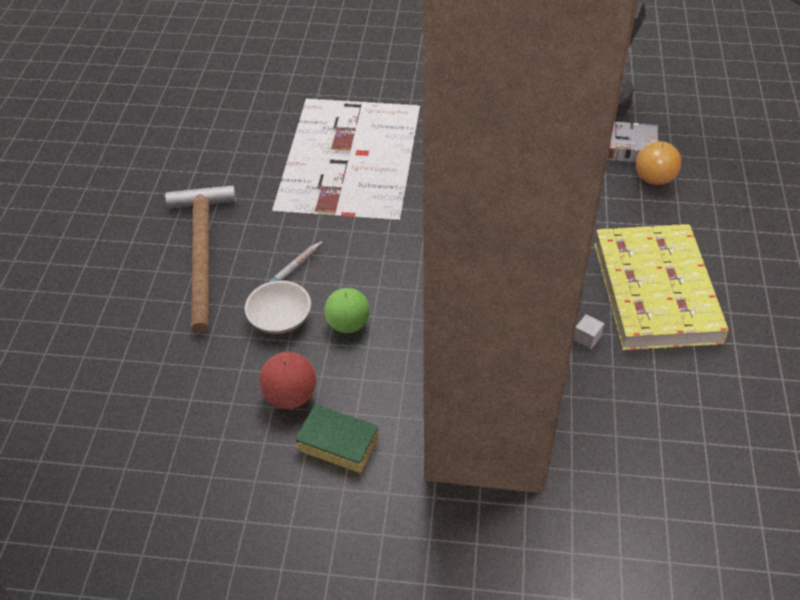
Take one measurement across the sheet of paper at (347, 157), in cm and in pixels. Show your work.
Actual size ~ 20.8 cm
Edges: (290, 154), (409, 162)
Size in the image = sqrt((409 - 290)**2 + (162 - 154)**2) = 119 px
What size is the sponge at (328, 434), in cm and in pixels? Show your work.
Actual size ~ 9.7 cm
Edges: (303, 425), (371, 450)
Size in the image = sqrt((371 - 303)**2 + (450 - 425)**2) = 72 px
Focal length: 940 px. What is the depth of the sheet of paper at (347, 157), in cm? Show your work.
Depth = focal length * actual size / size in the image = 940 * 20.8 / 119 = 164.3 cm
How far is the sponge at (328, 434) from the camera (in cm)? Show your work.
Depth = focal length * actual size / size in the image = 940 * 9.7 / 72 = 126.6 cm
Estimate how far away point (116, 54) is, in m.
1.848
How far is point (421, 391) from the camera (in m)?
1.306
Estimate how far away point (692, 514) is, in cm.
117.5
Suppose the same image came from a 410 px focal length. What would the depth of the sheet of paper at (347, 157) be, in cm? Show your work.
Depth = focal length * actual size / size in the image = 410 * 20.8 / 119 = 71.7 cm
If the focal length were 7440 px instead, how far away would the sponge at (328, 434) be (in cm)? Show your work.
Depth = focal length * actual size / size in the image = 7440 * 9.7 / 72 = 1002.3 cm
